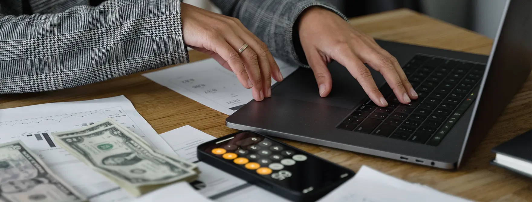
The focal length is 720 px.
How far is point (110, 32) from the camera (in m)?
0.884
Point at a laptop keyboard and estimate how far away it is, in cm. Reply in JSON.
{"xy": [425, 110], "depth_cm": 81.5}
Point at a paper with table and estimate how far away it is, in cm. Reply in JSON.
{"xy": [209, 83], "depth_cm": 95.9}
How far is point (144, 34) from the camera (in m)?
0.894
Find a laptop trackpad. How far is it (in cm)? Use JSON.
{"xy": [338, 94], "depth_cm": 87.9}
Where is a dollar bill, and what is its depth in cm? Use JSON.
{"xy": [125, 158], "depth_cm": 70.3}
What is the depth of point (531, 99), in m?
0.879
